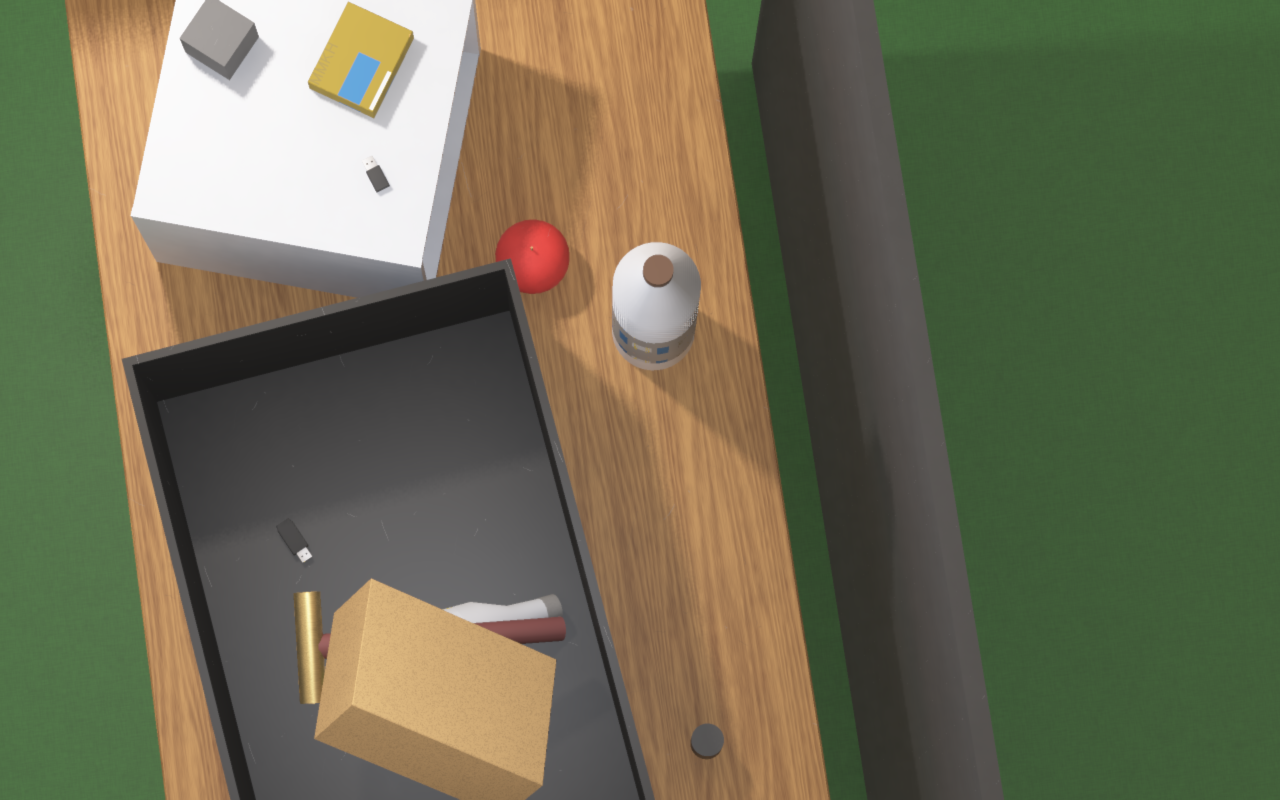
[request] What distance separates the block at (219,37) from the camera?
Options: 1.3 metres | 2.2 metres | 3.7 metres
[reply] 3.7 metres
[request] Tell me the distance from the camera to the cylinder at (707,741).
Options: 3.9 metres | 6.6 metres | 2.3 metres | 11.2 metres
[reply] 3.9 metres
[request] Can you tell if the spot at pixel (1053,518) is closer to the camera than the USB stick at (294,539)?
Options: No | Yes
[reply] No
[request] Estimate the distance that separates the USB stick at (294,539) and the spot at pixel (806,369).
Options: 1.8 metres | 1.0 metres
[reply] 1.0 metres
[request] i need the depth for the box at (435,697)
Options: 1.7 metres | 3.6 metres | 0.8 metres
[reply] 3.6 metres
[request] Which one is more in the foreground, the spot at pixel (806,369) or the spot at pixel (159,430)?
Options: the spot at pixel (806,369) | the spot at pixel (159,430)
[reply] the spot at pixel (159,430)
